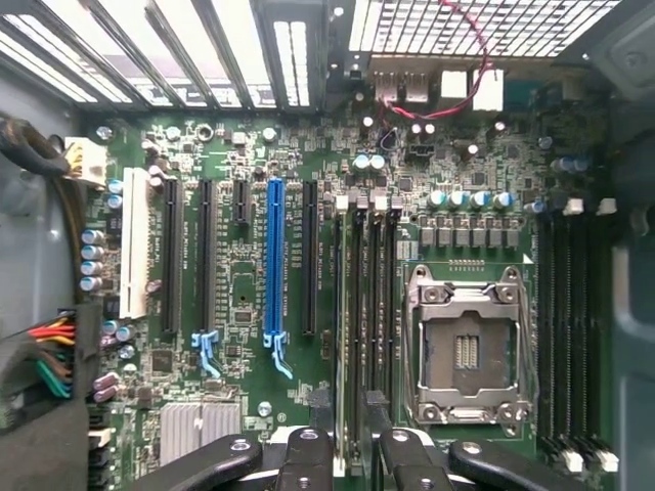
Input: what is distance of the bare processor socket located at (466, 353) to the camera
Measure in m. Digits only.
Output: 0.244
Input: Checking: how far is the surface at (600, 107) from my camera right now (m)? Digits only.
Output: 0.253
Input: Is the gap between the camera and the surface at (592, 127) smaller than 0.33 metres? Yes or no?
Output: yes
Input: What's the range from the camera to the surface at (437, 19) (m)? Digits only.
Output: 0.184
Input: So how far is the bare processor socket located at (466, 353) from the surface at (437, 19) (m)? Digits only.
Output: 0.183
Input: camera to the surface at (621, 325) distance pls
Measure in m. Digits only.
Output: 0.244
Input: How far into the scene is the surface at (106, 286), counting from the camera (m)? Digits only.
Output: 0.242
